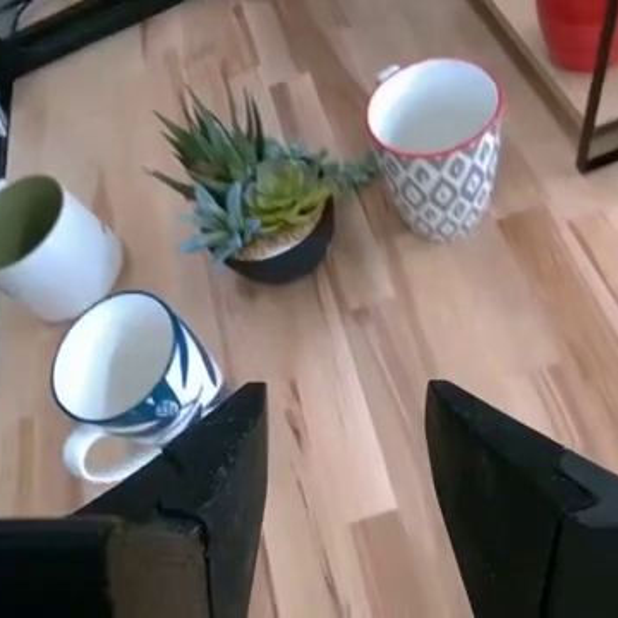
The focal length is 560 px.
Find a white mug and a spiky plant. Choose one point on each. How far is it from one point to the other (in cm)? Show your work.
White mug: at (12, 239), depth ≈ 48.1 cm
Spiky plant: at (227, 225), depth ≈ 37.4 cm
Difference in the image plane ≈ 20.1 cm
Depth difference = 48.1 − 37.4 = 10.7 cm
Distance = √(difference in the image plane² + depth difference²) = √(20.1² + 10.7²) = 22.8 cm
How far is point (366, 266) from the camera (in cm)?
43.0
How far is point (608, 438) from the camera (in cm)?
32.5
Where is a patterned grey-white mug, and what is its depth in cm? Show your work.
Pixel: (436, 102)
Edges: (435, 59), (435, 241)
Size in pixels = 241 − 59 = 182 px
Real size ≈ 12.3 cm
Depth = focal length × real size ÷ size in pixels = 560 × 12.3 ÷ 182 = 37.8 cm
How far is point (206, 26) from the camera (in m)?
0.648
